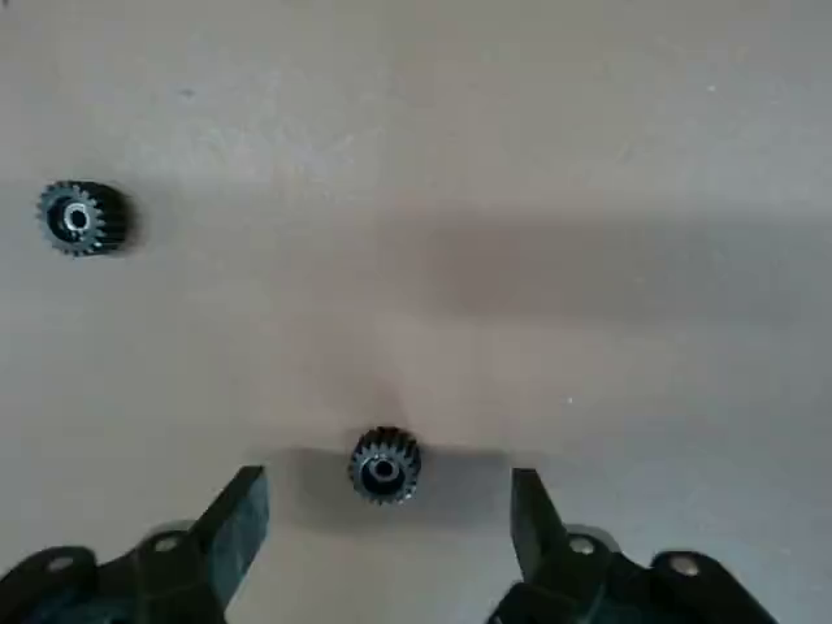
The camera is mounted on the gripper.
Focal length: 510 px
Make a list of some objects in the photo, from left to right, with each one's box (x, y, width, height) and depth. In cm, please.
black gear: [38, 181, 91, 75]; 14.8 cm
black gear: [348, 426, 73, 78]; 15.5 cm

